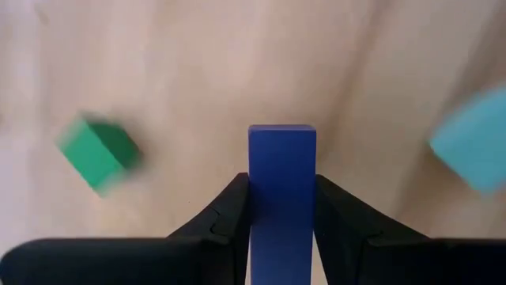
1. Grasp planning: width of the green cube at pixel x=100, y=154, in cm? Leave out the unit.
3.6
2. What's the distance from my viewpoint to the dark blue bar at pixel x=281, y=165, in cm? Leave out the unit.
9.3
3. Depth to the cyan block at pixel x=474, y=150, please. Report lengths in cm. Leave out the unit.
10.5
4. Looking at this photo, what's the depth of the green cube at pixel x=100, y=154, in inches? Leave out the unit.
5.8
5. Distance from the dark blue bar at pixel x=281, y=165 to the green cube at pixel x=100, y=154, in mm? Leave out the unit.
113
